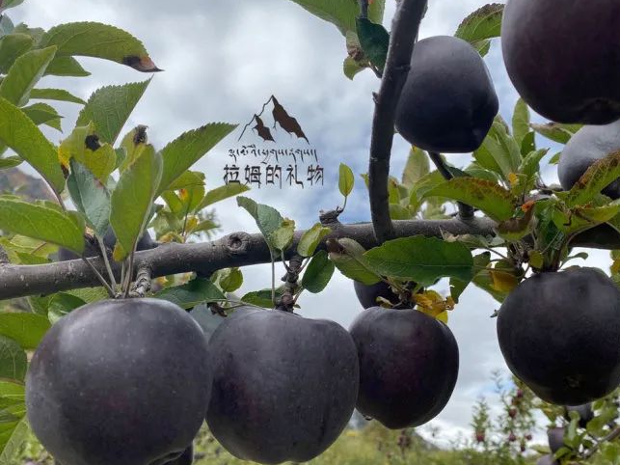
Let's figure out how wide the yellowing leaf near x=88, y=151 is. 3 cm
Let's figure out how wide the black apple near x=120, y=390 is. 8 cm
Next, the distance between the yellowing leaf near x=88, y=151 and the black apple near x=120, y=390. 13 cm
